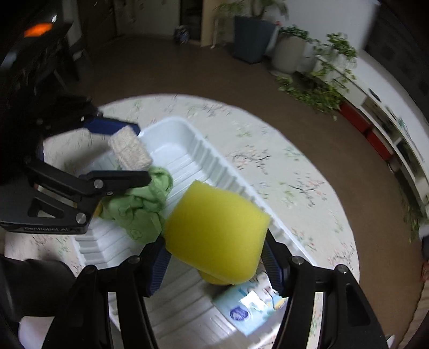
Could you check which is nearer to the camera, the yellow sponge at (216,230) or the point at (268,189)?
the yellow sponge at (216,230)

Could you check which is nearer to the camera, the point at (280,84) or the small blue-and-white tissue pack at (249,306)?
the small blue-and-white tissue pack at (249,306)

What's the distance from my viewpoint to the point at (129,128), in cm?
14.0 centimeters

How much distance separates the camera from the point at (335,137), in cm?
95.7 centimeters

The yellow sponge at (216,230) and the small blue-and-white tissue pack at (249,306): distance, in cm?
8.8 centimeters

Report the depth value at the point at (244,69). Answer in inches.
50.1 inches

